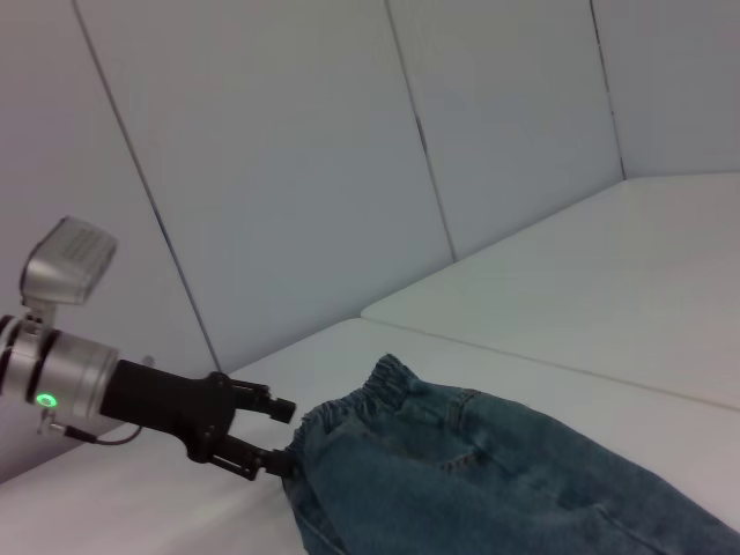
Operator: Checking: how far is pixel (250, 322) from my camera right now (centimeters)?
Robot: About 89.6 cm from the camera.
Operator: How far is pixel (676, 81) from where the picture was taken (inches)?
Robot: Around 41.3 in.
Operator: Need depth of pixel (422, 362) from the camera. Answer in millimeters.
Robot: It's about 729 mm away.
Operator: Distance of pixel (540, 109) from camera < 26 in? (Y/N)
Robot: N
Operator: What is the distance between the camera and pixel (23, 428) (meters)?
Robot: Pixel (23, 428) sits about 0.780 m away.
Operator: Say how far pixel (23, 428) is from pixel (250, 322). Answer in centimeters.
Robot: Straight line: 27.8 cm.
